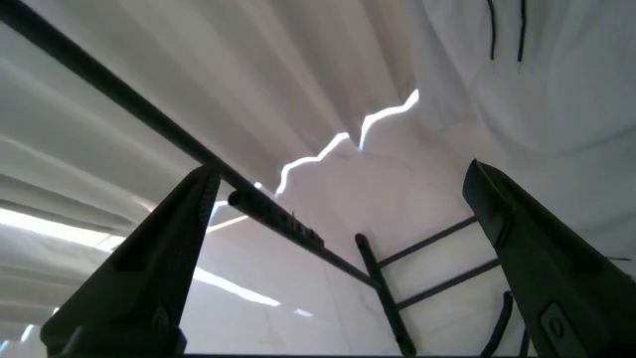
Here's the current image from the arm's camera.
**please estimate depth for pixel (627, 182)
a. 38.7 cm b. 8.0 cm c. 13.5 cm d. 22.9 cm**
a

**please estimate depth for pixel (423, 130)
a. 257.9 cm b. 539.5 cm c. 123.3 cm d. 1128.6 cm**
c

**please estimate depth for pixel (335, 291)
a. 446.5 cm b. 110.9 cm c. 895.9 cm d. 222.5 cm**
b

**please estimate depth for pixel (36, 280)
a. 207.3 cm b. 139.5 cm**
b

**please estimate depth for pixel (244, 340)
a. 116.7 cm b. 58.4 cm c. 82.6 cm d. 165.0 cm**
a

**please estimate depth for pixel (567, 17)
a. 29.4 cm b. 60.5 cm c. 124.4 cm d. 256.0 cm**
a

